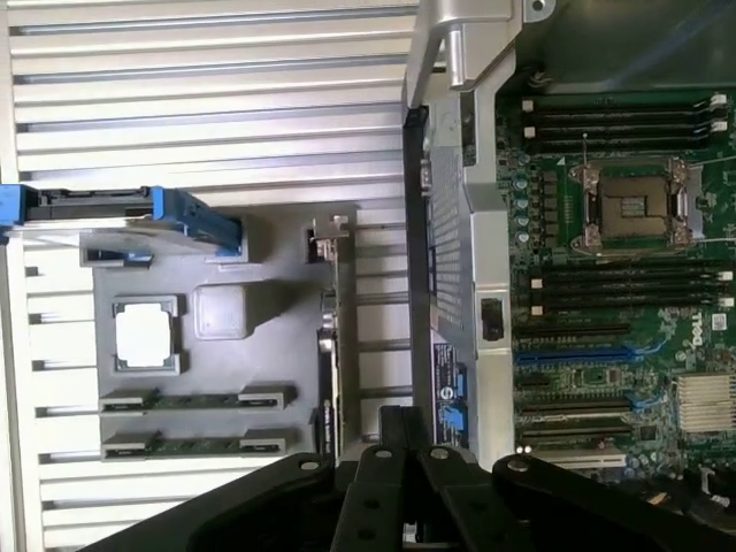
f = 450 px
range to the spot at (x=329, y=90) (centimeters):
37.7
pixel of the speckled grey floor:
Speckled grey floor not visible
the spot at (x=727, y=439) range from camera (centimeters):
36.1
